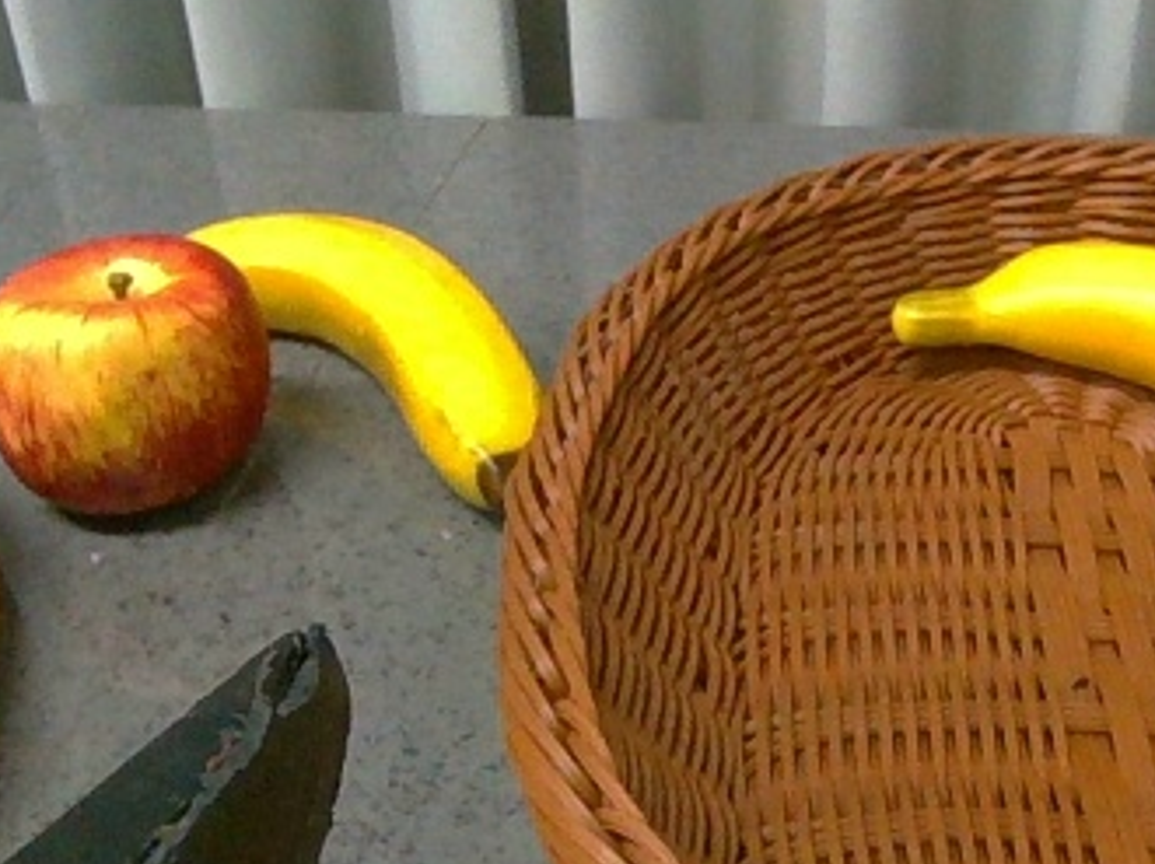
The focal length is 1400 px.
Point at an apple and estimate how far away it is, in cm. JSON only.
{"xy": [127, 344], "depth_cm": 34.5}
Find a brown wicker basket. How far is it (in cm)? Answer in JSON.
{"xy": [943, 816], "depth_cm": 27.6}
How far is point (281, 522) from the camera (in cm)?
37.1
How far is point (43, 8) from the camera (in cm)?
63.0
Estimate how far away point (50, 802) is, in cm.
28.8
